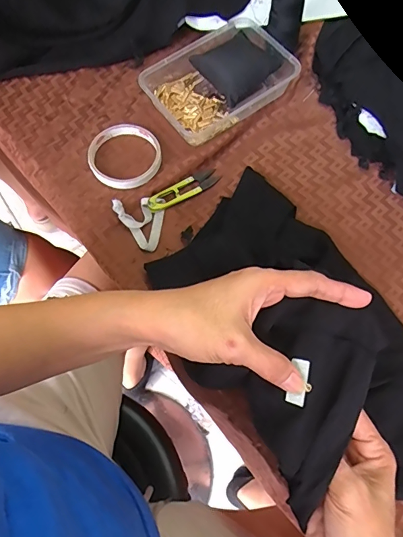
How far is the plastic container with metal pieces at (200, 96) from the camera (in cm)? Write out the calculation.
Edge pixels: (162, 115), (280, 43)
True span ≈ 17.4 cm
Span in the image = √((280 - 162)² + (115 - 43)²) = 138 px
Focal length ≈ 400 px
Depth = focal length · true span / span in the image = 400 · 17.4 / 138 = 50.4 cm
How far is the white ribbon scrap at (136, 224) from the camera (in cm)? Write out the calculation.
Edge pixels: (113, 199), (152, 252)
True span ≈ 7.4 cm
Span in the image = √((152 - 113)² + (252 - 199)²) = 66 px
Depth = focal length · true span / span in the image = 400 · 7.4 / 66 = 44.8 cm
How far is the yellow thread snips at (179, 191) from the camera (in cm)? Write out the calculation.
Edge pixels: (148, 208), (216, 174)
True span ≈ 9.1 cm
Span in the image = √((216 - 148)² + (208 - 174)²) = 76 px
Depth = focal length · true span / span in the image = 400 · 9.1 / 76 = 47.9 cm
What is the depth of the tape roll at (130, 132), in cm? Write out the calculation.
Edge pixels: (87, 157), (162, 157)
True span ≈ 8.9 cm
Span in the image = 162 - 87 = 75 px
Depth = focal length · true span / span in the image = 400 · 8.9 / 75 = 47.5 cm
